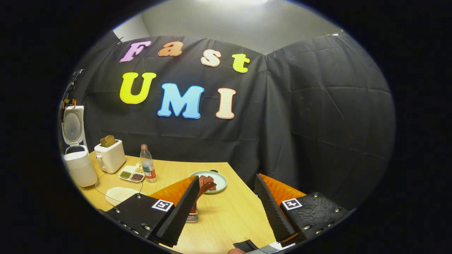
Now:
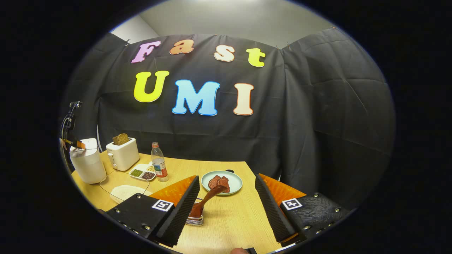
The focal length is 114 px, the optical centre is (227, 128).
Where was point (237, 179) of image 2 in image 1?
[222, 178]
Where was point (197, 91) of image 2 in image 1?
[182, 95]
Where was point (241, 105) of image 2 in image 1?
[223, 109]
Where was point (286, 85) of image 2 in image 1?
[267, 91]
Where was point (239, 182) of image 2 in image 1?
[224, 181]
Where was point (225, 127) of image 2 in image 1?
[207, 130]
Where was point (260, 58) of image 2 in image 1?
[245, 63]
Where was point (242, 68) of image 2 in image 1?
[226, 73]
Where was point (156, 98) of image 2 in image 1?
[142, 100]
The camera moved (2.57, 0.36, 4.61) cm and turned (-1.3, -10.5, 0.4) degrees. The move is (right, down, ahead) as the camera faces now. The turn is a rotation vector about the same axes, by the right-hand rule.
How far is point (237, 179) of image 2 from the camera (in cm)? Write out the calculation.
Same point in image 1: (222, 178)
Lens distortion: too large to triangulate
Estimated depth ≈ 52.0 cm
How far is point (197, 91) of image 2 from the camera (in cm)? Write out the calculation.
Same point in image 1: (182, 95)
Lens distortion: too large to triangulate
Estimated depth ≈ 81.2 cm
